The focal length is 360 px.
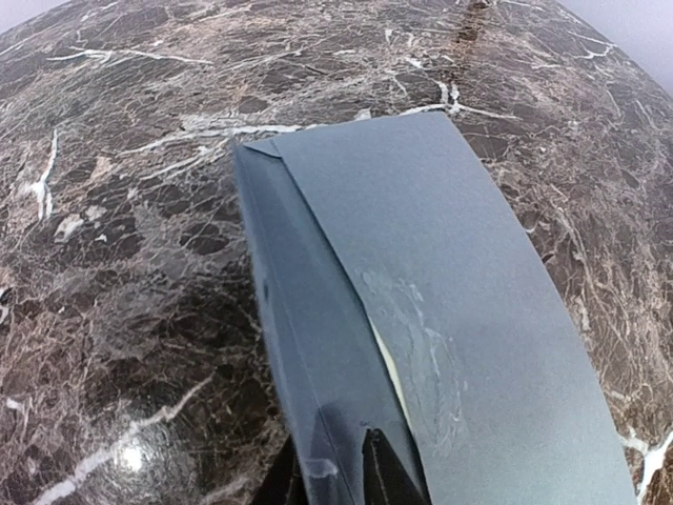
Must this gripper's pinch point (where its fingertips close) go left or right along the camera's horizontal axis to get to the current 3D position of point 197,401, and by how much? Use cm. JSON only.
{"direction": "left", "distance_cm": 4.6}

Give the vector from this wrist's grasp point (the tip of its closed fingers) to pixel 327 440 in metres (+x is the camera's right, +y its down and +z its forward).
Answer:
(-0.002, 0.003, 0.009)

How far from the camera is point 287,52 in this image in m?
0.208

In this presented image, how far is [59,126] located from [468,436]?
259 mm

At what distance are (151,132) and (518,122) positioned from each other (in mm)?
212

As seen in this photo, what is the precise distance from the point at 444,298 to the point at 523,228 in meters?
0.061

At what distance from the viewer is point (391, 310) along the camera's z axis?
0.406 feet

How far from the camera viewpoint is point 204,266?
13.2 cm

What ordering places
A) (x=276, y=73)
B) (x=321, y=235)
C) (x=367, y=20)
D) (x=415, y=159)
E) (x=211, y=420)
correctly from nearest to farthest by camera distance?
(x=211, y=420) → (x=321, y=235) → (x=415, y=159) → (x=276, y=73) → (x=367, y=20)

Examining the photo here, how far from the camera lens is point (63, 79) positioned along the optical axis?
0.633 feet

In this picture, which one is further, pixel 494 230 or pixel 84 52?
pixel 84 52

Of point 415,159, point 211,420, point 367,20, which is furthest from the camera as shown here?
point 367,20

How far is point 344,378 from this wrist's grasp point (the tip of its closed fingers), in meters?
0.024

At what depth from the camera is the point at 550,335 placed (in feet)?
0.407

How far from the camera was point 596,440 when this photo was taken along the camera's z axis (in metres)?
0.103

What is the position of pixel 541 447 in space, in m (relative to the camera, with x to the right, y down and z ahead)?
(0.078, 0.070, 0.102)

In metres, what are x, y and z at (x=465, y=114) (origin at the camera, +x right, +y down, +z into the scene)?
(0.080, -0.081, 0.189)

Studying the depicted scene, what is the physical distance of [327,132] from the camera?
0.168 meters

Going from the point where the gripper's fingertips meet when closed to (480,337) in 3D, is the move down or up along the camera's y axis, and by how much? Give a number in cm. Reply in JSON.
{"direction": "up", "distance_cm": 2.4}

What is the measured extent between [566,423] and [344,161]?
14.4cm

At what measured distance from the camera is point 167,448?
9.9 centimetres

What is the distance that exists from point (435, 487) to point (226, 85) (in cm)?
21.5

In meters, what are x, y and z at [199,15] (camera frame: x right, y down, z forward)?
(-0.104, -0.193, 0.236)

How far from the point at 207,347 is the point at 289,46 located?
194mm

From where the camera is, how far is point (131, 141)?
162 millimetres

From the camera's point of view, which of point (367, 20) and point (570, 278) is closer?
point (570, 278)

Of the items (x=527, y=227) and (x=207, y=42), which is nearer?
(x=527, y=227)
